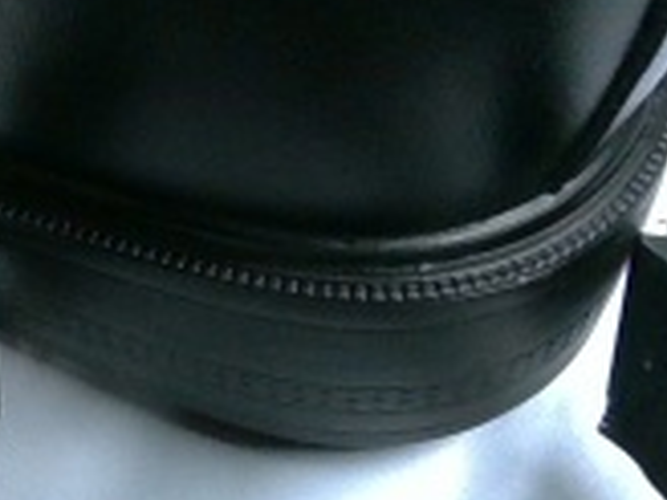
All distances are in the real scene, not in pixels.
Point 315,87 and point 579,436 are 0.067 m apart.
The scene depth at point 384,221 is 0.080 m.
The z-distance from the camera to point 270,91 is 0.081 m.
Of point 579,436 and point 372,221, the one farther from the camera is point 579,436.
The z-distance from the camera to point 315,87 is 0.080 m.
Measured point to point, point 270,91 and point 530,310 are 0.032 m apart.
Measured in 3D, the distance from point 457,400 to point 384,221 is 0.022 m.
